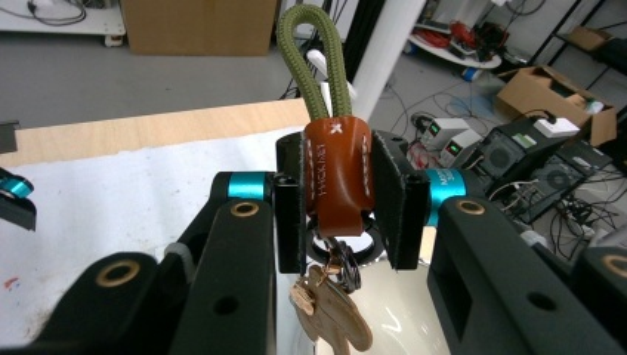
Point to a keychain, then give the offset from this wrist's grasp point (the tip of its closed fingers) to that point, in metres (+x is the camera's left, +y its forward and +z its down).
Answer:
(336, 178), offset (0.001, -0.009, -0.006)

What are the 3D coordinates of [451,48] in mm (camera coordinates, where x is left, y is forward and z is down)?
(-1087, 2506, -1011)

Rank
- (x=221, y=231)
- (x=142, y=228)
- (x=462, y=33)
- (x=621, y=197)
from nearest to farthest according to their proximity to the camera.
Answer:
1. (x=221, y=231)
2. (x=142, y=228)
3. (x=621, y=197)
4. (x=462, y=33)

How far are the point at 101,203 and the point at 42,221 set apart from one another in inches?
1.90

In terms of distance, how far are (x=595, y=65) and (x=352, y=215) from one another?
3.05 meters

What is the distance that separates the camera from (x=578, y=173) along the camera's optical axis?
1253 mm

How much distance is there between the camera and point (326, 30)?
12.9 centimetres

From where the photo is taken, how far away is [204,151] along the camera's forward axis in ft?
1.33

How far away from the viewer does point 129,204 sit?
33.0 cm

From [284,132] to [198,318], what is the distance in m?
0.44

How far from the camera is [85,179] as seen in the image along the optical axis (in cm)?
33.7

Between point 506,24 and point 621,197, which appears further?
point 506,24

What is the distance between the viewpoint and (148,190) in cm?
34.8

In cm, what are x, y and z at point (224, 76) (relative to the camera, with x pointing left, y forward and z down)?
(48.6, 175.3, -55.1)

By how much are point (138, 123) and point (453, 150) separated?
1.46 meters

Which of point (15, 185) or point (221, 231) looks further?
point (15, 185)

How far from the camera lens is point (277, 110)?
1.749 feet

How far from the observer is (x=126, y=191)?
34.0cm
